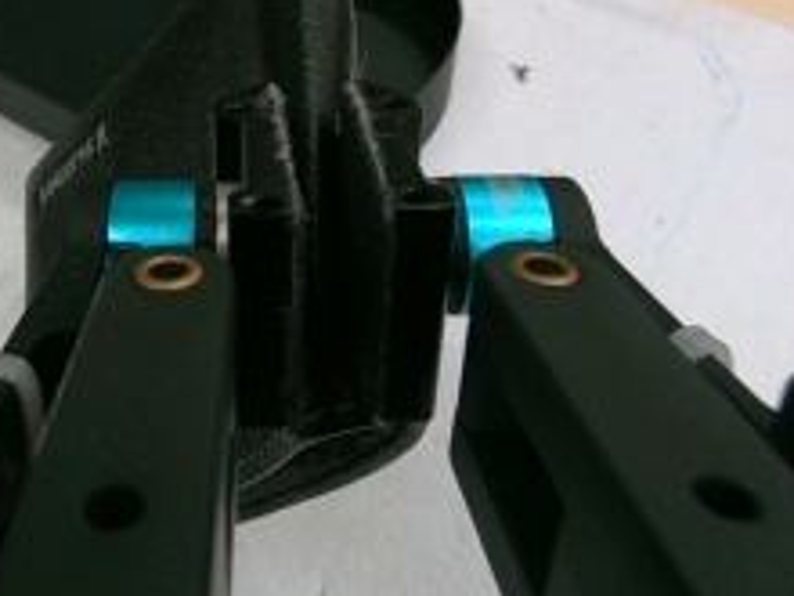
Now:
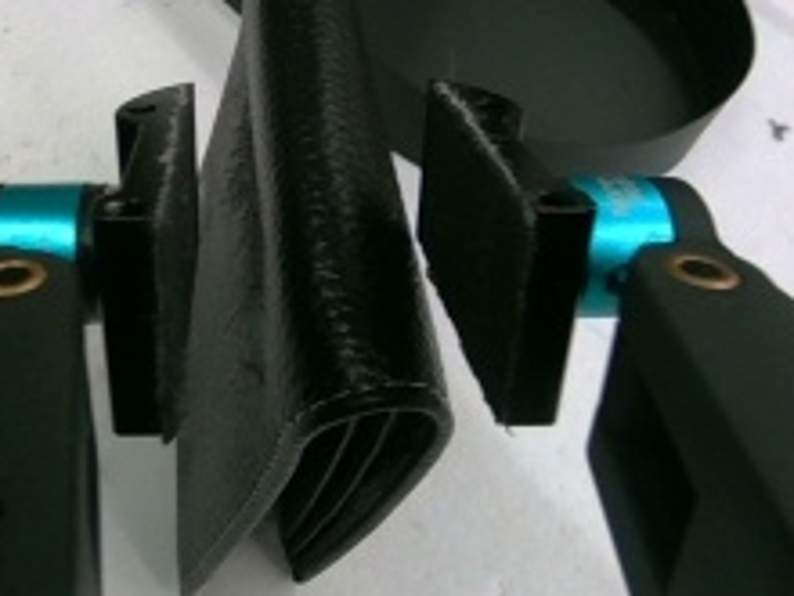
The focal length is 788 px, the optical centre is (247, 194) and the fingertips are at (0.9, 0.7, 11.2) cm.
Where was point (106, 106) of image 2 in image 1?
out of view
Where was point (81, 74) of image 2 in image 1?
out of view
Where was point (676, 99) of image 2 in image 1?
[420, 70]
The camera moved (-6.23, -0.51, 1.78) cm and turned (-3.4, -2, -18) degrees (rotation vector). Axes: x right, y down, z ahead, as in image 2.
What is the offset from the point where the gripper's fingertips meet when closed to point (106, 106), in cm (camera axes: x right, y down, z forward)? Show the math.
Same point in image 1: out of view, so can't triangulate
Depth by eye ≈ 26.0 cm
Right of the camera = (x - centre x) · depth / focal length = (106 - 247) · 26.0 / 788 = -4.7 cm
Down from the camera = (y - centre y) · depth / focal length = (106 - 194) · 26.0 / 788 = -2.9 cm
Offset = (right, down, depth) - fingertips = (-4.7, -2.9, 26.0) - (0.9, 0.7, 11.2) = (-5.6, -3.6, 14.8) cm
Between the fingers? no
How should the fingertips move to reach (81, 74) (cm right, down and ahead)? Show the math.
Same point in image 1: out of view, so can't triangulate
Depth by eye ≈ 26.9 cm
Right of the camera = (x - centre x) · depth / focal length = (81 - 247) · 26.9 / 788 = -5.7 cm
Down from the camera = (y - centre y) · depth / focal length = (74 - 194) · 26.9 / 788 = -4.1 cm
Offset = (right, down, depth) - fingertips = (-5.7, -4.1, 26.9) - (0.9, 0.7, 11.2) = (-6.6, -4.8, 15.7) cm
Between the fingers? no
